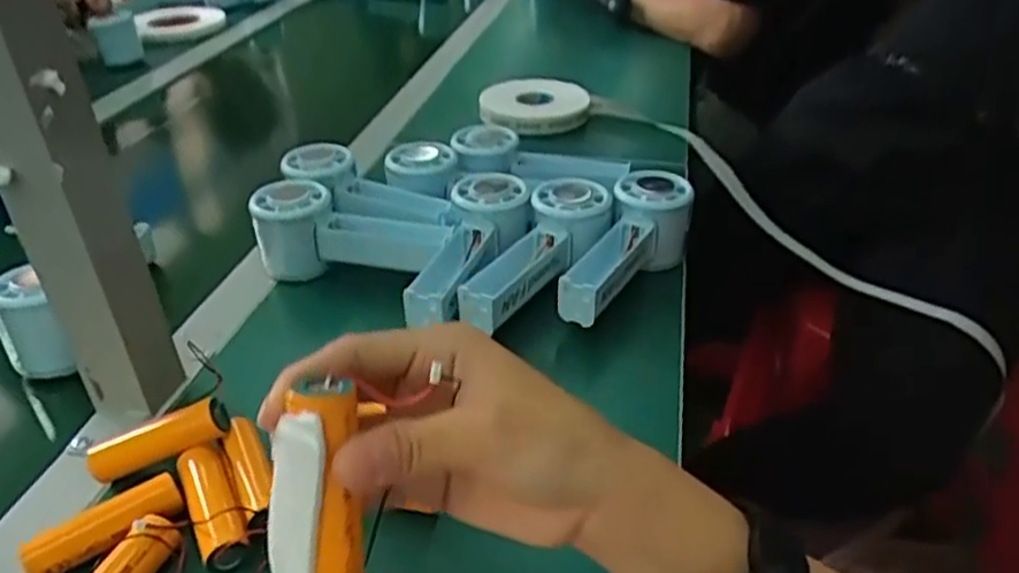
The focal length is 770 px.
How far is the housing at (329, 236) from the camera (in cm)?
57.8
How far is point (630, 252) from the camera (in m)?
0.530
